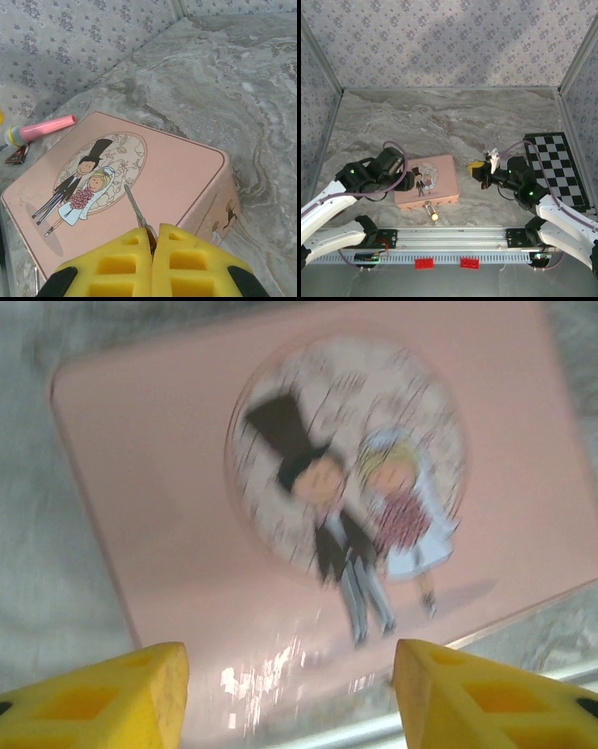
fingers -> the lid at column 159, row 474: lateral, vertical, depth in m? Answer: 0.055 to the left / 0.016 up / 0.087 forward
